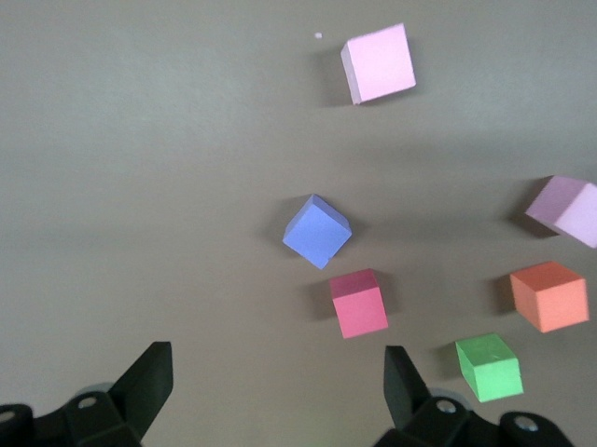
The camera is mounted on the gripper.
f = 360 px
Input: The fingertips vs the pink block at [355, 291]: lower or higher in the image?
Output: Lower
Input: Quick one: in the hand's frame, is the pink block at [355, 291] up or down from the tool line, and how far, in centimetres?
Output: 4.3 centimetres down
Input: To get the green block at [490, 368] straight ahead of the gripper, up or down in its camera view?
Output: Down
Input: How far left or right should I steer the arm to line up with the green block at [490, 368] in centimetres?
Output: 26.2 centimetres right
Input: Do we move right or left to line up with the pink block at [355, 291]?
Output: Right
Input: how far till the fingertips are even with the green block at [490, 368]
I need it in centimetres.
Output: 30.3 centimetres
